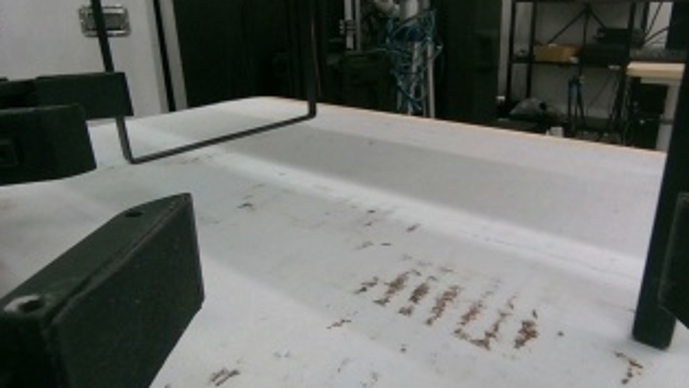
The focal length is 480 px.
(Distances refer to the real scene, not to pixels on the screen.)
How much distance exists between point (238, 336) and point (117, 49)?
1.85m

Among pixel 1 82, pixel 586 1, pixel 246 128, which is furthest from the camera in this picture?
pixel 586 1

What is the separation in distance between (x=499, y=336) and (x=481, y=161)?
0.679 ft

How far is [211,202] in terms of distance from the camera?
30.0 cm

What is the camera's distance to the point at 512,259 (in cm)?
21.6

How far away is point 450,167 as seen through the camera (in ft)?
1.12

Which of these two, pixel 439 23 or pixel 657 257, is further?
pixel 439 23

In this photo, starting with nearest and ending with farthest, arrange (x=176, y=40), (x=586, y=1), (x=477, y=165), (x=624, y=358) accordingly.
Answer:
(x=624, y=358), (x=477, y=165), (x=586, y=1), (x=176, y=40)

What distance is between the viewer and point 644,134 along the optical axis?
5.107 feet

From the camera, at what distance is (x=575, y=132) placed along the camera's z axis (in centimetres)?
246.4

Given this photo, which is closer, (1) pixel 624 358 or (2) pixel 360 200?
(1) pixel 624 358

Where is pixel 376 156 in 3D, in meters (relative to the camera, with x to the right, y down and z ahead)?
(0.026, -0.030, 0.376)

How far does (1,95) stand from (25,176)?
102mm

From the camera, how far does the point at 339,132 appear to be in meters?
0.45

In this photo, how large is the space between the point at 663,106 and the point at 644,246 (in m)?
1.49

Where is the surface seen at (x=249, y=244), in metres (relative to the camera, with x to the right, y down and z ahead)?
(-0.047, 0.025, 0.245)

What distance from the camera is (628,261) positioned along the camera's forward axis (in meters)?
0.21

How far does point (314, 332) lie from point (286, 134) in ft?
0.98

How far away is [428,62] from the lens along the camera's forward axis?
2345 mm

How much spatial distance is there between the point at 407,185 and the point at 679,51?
4.522 feet

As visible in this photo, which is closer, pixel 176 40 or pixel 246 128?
pixel 246 128

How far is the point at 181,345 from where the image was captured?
0.572ft

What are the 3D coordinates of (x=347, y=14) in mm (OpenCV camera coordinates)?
(21, -926, 2432)
